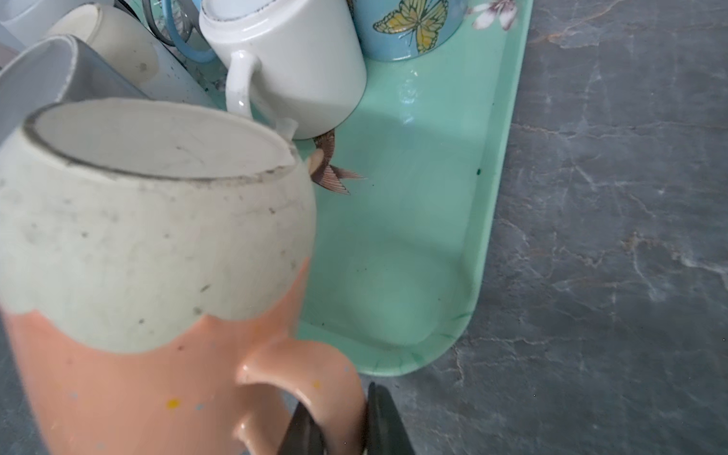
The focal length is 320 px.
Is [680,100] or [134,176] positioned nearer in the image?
[134,176]

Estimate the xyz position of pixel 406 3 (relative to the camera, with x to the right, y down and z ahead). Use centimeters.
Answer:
(2.5, -12.6, 19.3)

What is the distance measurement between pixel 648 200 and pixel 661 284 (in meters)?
0.04

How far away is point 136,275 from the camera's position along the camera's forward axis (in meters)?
0.06

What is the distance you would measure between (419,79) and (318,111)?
0.07 metres

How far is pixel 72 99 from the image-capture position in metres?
0.12

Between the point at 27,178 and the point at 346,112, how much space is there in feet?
0.61

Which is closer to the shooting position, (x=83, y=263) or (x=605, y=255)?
(x=83, y=263)

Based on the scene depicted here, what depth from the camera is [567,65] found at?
0.20 metres

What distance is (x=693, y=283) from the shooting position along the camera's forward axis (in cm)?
14.1

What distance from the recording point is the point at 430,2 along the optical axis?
19.6 centimetres

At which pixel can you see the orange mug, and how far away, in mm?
[143, 333], 61 mm

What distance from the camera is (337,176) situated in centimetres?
20.7

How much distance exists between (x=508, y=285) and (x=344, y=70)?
0.15m

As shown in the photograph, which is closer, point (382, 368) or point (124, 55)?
point (382, 368)

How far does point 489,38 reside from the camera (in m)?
0.21

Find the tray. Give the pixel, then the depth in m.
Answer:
(441,283), 0.164 m

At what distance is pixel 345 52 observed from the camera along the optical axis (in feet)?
0.64

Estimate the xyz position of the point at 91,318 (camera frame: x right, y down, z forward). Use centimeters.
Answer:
(-5.2, 1.6, 5.8)
